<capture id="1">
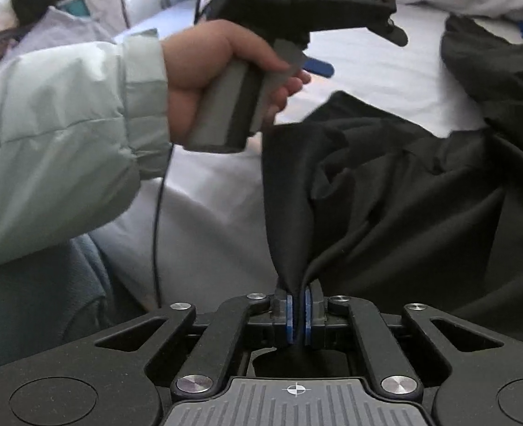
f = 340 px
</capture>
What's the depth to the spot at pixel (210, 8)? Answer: roughly 25.5 centimeters
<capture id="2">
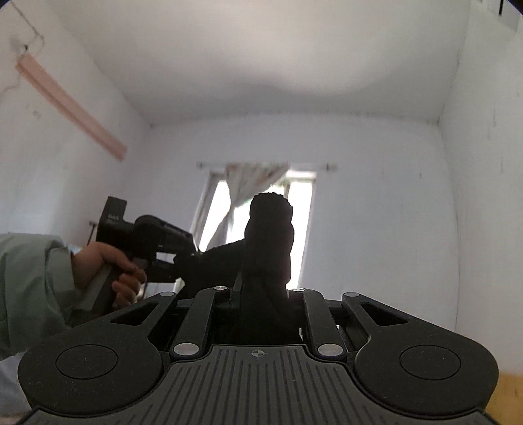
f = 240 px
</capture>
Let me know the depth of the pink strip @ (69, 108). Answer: roughly 163.6 centimeters
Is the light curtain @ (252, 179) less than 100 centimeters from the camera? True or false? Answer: false
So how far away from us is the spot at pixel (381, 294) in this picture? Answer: roughly 132.5 centimeters
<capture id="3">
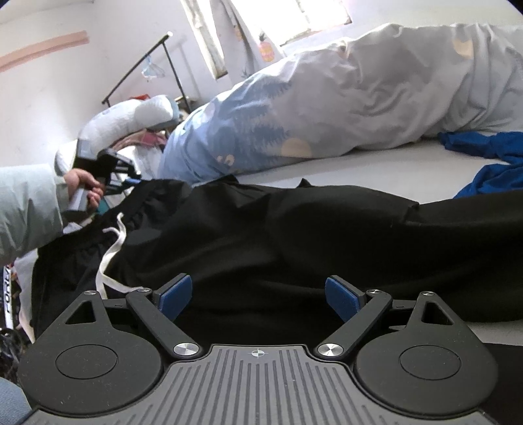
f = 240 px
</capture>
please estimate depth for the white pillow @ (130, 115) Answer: roughly 111.7 centimeters
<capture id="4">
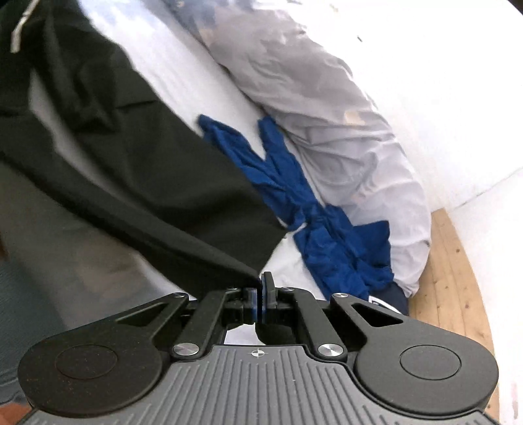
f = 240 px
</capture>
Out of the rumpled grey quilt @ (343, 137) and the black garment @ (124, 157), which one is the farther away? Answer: the rumpled grey quilt
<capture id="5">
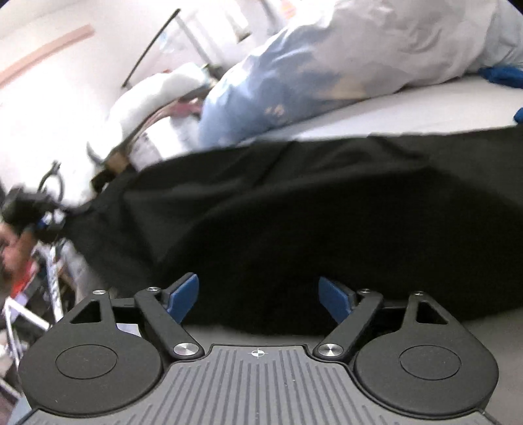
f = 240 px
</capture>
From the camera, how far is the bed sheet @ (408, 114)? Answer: roughly 35.5 centimeters
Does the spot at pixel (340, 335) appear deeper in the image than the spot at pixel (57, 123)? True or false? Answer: false
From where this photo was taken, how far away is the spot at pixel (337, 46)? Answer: roughly 48.8 centimeters
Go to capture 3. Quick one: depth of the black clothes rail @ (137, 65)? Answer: roughly 137.0 centimeters
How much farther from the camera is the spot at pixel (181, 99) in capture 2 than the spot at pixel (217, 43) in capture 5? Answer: 84.8 centimeters
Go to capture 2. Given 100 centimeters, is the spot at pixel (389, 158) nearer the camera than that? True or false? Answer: false
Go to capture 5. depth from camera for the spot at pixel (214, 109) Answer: roughly 87.8 centimeters
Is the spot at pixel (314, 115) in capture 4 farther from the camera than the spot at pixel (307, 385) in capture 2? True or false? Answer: true
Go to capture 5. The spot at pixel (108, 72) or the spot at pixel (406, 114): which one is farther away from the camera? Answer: the spot at pixel (108, 72)
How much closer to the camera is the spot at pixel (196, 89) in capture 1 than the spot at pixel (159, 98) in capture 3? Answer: 83.3 centimeters
